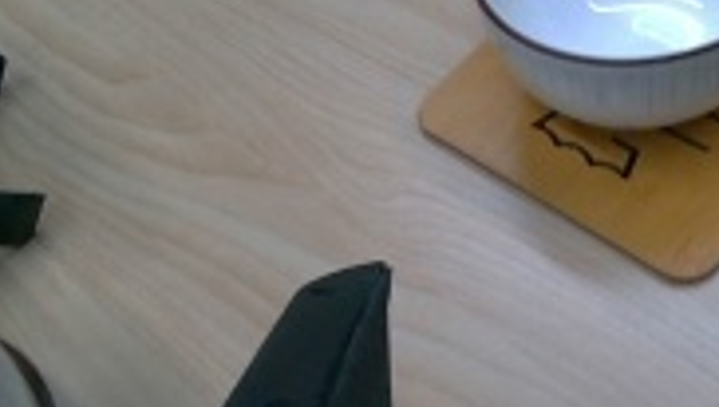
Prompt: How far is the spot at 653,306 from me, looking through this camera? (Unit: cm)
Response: About 28.4 cm

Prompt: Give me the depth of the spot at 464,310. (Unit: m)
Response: About 0.304 m

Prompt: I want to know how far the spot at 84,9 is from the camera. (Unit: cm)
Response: About 46.4 cm

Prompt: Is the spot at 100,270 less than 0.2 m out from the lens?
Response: No

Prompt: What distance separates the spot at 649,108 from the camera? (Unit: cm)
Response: About 27.5 cm

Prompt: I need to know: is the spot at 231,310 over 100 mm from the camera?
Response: Yes

